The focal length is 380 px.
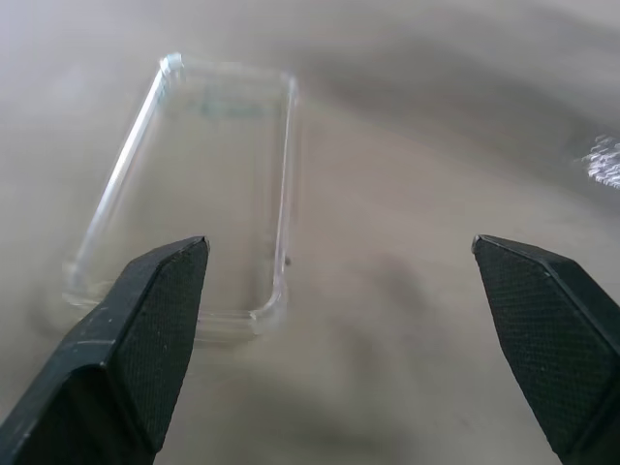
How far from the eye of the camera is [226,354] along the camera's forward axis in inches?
3.95

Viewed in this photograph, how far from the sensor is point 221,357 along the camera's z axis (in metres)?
0.099

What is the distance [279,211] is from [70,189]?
70 mm

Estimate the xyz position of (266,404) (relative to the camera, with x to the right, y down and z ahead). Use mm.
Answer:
(-11, 43, 95)

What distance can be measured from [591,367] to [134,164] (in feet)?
0.464

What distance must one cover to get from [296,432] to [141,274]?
5.4 cm

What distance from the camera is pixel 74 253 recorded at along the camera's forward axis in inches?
4.38

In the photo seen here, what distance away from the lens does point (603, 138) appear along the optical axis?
199mm

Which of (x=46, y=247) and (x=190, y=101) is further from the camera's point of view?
(x=190, y=101)

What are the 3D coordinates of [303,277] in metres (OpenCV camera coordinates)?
(-0.002, 0.014, 0.122)

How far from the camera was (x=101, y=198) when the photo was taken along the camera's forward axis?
0.411ft

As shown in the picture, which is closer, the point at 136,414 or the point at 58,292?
the point at 136,414

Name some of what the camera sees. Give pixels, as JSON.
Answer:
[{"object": "clear plastic phone case", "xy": [194, 184]}]

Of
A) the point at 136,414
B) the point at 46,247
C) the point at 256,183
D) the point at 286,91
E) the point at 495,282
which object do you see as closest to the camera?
the point at 136,414

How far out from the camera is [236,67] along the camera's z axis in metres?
0.182

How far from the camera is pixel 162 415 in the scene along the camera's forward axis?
2.69 inches

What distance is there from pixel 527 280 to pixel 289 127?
0.379 ft

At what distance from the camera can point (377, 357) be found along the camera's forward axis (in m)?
0.110
